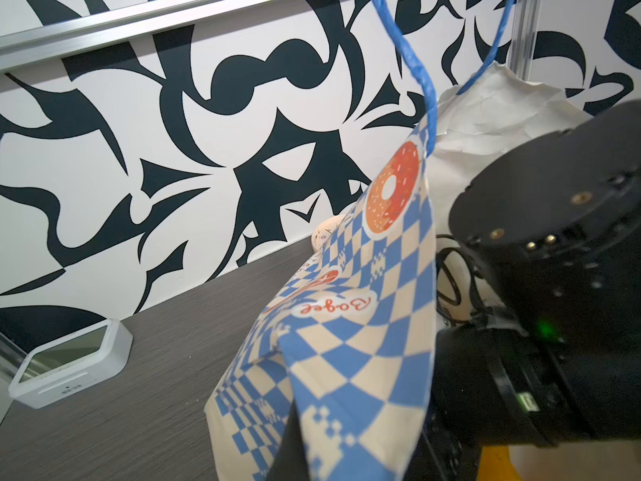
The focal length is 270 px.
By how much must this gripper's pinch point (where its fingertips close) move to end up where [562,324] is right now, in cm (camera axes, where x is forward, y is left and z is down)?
(1.0, -9.5, -1.7)

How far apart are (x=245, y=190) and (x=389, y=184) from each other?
1.515 ft

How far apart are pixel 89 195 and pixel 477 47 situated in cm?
83.9

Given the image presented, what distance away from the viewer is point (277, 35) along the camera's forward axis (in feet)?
1.460

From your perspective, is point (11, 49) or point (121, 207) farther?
point (121, 207)

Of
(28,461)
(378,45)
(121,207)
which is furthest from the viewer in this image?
(378,45)

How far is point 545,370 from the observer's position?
121 mm

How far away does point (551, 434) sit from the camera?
0.122m

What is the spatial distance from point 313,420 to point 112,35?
1.610 ft

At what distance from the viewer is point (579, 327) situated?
0.337 feet

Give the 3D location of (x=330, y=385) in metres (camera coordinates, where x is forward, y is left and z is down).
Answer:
(0.071, -0.003, 0.035)

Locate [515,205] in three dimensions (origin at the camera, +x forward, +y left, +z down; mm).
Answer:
(97, -69, -12)

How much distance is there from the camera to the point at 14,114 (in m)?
0.359

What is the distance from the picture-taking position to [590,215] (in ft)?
0.250

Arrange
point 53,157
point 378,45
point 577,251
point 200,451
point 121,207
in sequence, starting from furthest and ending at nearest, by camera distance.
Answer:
point 378,45
point 121,207
point 53,157
point 200,451
point 577,251

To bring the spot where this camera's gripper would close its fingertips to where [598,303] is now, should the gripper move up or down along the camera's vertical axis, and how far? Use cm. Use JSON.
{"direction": "up", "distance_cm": 2.8}

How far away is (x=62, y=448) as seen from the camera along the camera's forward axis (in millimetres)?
342

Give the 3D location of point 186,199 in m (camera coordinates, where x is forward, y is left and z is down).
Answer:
(0.498, 0.253, -0.074)

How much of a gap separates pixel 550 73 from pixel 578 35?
0.257 feet

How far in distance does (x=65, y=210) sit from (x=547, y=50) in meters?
1.012

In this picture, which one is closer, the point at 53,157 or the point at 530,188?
the point at 530,188

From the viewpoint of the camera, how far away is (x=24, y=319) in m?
0.472

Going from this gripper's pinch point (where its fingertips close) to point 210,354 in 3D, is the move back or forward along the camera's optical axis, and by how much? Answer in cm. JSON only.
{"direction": "forward", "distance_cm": 30.8}

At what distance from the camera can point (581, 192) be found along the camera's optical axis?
80mm

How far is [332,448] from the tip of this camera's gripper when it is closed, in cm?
3.6

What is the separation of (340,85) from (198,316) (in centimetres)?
48.8

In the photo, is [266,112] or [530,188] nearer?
[530,188]
